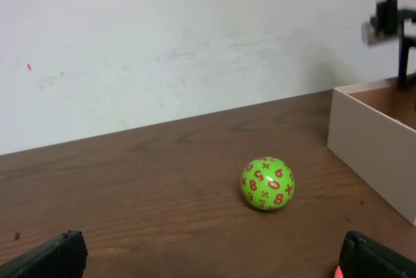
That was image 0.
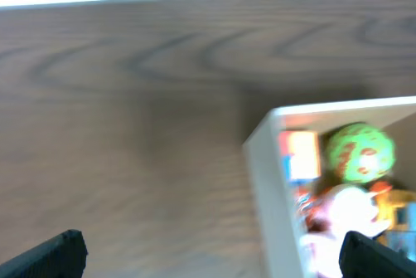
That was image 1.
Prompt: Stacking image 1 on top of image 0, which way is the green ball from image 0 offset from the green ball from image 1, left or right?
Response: left

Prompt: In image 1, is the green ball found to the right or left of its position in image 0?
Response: right

